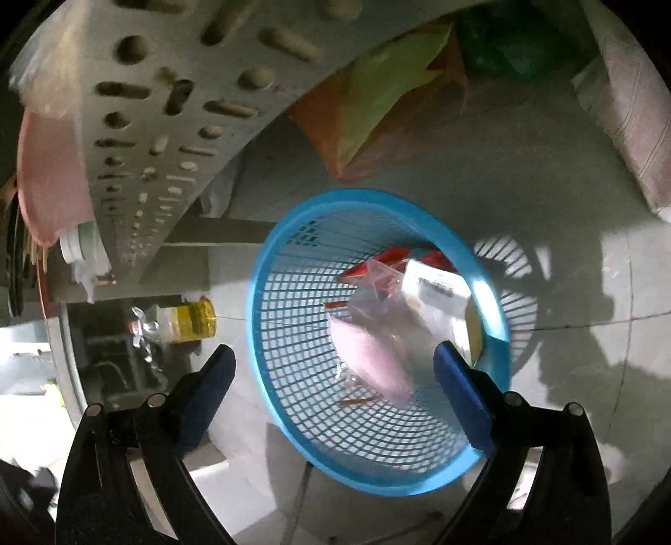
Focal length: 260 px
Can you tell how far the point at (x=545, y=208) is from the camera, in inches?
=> 8.1
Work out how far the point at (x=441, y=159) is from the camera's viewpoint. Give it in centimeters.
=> 28.7
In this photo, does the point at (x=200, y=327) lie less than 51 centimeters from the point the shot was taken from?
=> no
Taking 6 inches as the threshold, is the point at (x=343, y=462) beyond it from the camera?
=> yes
